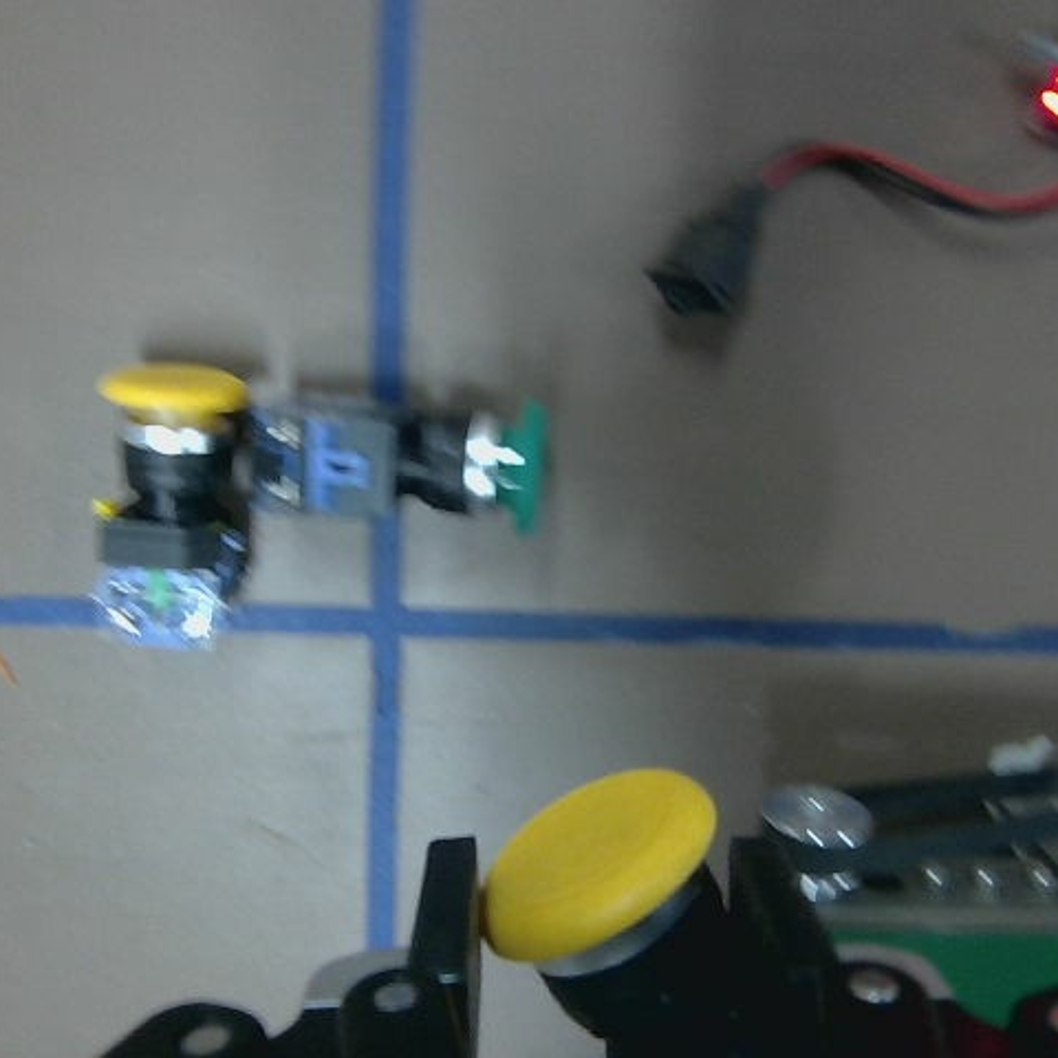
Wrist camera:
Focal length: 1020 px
1. The yellow button near (x=616, y=847) width?
A: 13.9cm
B: 3.6cm
C: 8.9cm
D: 5.7cm
B
2. Distance of the yellow button near (x=616, y=847) from the lens?
A: 34.6cm
B: 22.1cm
C: 14.1cm
C
